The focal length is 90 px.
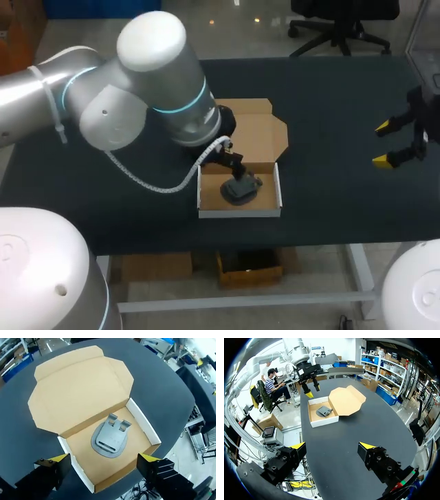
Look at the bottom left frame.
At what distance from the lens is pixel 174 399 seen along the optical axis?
325 millimetres

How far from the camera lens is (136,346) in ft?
1.502

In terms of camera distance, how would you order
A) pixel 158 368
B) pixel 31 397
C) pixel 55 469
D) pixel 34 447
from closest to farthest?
pixel 55 469 < pixel 31 397 < pixel 34 447 < pixel 158 368

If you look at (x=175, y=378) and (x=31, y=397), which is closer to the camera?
(x=31, y=397)

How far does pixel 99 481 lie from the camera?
0.187 metres

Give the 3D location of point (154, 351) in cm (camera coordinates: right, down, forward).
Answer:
(107.9, -156.7, 149.6)

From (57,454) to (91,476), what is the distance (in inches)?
4.04

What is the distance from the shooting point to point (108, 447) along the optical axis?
216 mm

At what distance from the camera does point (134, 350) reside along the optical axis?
0.428 m

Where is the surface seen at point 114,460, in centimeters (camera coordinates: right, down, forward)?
(1.7, 10.3, 21.1)

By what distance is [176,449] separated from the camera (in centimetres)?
104.4

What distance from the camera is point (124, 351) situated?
403 mm

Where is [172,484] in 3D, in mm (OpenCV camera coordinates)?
(46, 44, 41)

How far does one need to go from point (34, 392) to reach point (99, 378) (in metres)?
0.161

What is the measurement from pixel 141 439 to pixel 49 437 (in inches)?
9.82

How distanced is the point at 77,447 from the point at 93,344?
543mm

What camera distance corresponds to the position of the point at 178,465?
3.160ft

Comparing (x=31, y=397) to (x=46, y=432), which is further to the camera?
(x=46, y=432)

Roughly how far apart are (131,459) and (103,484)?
95 mm

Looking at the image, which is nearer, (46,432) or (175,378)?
(46,432)

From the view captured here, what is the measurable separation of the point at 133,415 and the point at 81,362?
0.204 metres

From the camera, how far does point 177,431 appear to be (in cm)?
27.0

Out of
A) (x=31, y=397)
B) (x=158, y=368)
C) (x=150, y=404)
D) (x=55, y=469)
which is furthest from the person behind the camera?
(x=158, y=368)
